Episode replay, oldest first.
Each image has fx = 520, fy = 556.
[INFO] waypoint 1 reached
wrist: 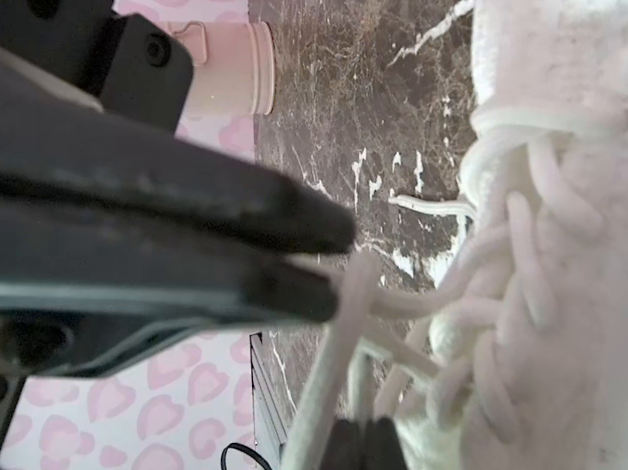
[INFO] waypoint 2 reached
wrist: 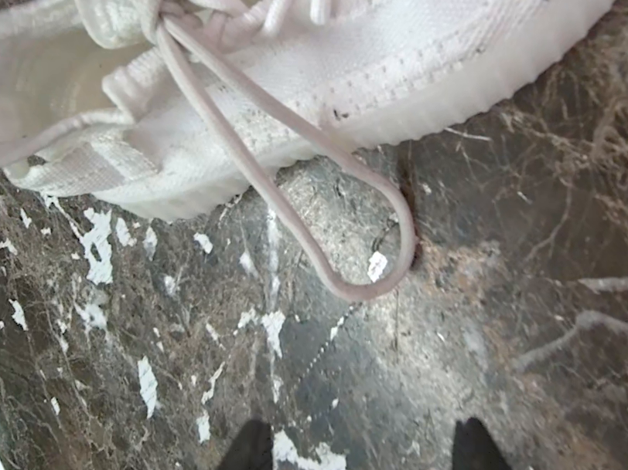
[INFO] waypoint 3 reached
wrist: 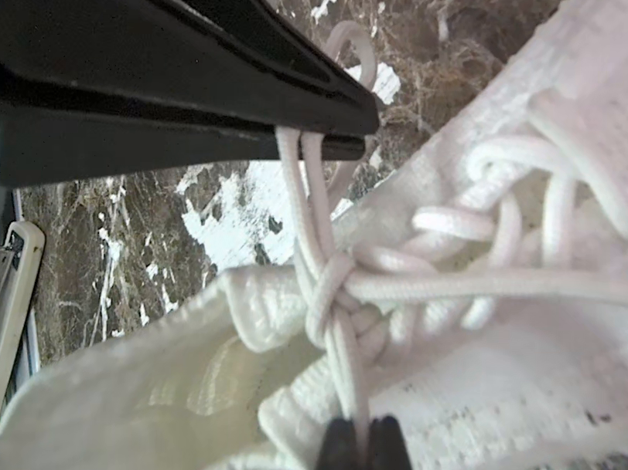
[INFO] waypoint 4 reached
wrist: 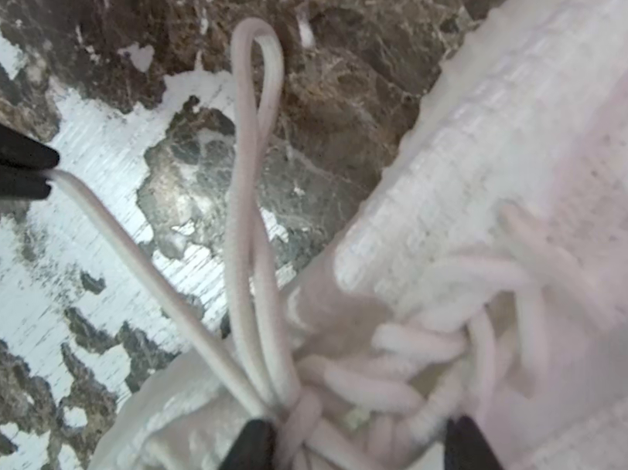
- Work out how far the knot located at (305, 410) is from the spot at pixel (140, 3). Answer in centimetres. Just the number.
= 11.9
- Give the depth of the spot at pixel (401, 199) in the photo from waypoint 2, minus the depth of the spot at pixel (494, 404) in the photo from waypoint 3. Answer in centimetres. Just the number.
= 5.7
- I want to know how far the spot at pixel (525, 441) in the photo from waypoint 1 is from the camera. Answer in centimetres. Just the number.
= 9.9
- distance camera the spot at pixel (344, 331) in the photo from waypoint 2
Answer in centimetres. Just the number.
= 20.7
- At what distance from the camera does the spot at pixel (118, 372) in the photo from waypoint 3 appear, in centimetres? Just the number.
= 13.1
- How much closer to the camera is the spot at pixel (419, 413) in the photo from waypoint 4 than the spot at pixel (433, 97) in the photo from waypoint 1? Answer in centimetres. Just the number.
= 12.2
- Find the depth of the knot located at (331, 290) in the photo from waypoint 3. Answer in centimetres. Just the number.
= 10.8
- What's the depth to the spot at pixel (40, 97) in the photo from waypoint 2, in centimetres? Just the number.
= 17.1
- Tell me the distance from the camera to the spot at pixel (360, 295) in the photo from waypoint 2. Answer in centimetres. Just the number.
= 19.3
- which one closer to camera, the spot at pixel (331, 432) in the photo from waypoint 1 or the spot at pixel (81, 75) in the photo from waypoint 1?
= spot at pixel (331, 432) in the photo from waypoint 1
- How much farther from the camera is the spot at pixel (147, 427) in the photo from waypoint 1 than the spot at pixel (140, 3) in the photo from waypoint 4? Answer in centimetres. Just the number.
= 66.1
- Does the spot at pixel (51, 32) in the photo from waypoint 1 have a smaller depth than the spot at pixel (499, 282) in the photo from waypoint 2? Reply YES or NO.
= YES
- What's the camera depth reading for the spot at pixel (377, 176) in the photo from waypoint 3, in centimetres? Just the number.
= 18.7
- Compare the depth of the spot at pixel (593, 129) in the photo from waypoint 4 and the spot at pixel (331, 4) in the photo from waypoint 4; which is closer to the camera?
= spot at pixel (593, 129) in the photo from waypoint 4
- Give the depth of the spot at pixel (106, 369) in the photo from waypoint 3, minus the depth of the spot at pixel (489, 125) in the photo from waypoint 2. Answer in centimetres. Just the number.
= -3.0
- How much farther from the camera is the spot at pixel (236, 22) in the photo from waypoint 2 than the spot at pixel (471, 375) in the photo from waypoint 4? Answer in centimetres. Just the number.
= 4.5
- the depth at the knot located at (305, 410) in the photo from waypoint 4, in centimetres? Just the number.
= 9.9
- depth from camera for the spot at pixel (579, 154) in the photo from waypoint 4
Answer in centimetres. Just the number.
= 9.0
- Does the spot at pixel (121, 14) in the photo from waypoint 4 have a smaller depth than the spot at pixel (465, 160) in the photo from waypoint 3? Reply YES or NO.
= NO
